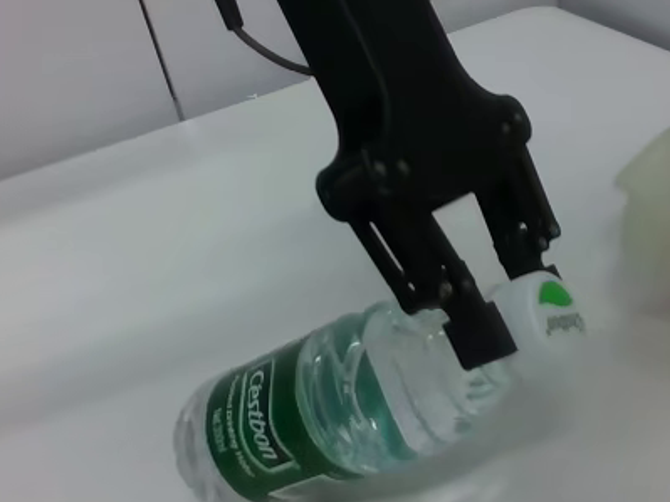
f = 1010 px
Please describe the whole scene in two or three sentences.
A black two-fingered gripper is positioned around the neck of a clear plastic C'estbon water bottle with a green label and a white cap. The bottle lies on its side on a smooth white surface. A pale object is partly visible at the right edge, and a light-coloured wall or panel with a dark vertical line stands in the background.
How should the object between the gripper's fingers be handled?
Gently, without crushing it.
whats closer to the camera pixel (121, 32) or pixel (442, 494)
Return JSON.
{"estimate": "pixel (442, 494)"}
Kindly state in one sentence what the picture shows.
The picture shows a black robotic gripper at the neck of a plastic water bottle lying on a white surface.
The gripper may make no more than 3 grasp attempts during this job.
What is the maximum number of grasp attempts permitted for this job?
3 attempts
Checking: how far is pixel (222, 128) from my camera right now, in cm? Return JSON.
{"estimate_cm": 84.6}
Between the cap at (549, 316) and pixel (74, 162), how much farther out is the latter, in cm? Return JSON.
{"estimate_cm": 49.9}
